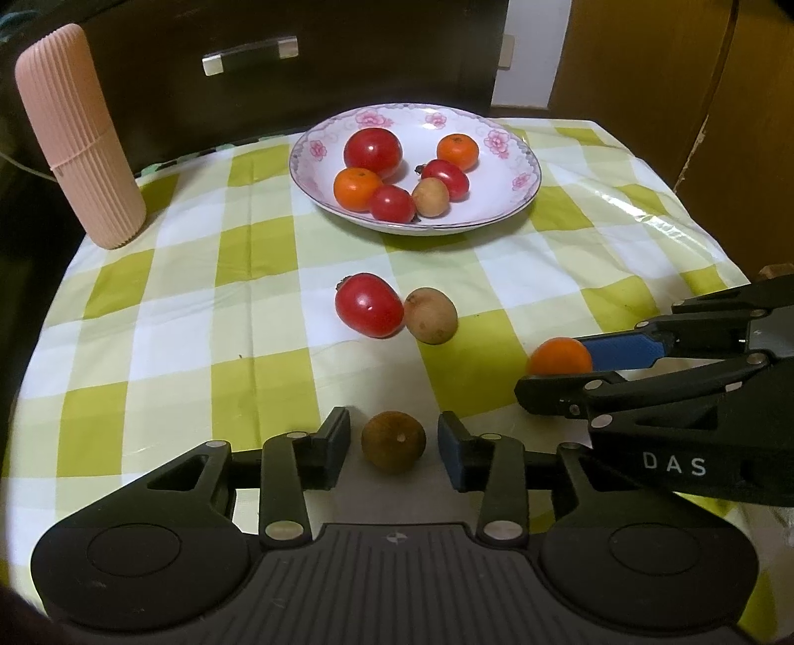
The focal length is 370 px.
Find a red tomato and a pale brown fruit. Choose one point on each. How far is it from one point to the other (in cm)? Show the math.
Red tomato: at (368, 305), depth ≈ 18.1 cm
Pale brown fruit: at (430, 315), depth ≈ 18.2 cm
Gap in the image plane ≈ 3.1 cm
Depth gap = 18.2 - 18.1 = 0.1 cm
Distance = √(gap in the image plane² + depth gap²) = √(3.1² + 0.1²) = 3.1 cm
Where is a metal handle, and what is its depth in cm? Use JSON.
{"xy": [251, 55], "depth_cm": 25.1}
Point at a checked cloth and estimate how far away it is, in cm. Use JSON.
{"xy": [248, 308], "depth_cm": 20.7}
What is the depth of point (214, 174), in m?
0.287
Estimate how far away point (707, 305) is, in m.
0.127
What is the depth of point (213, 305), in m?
0.207
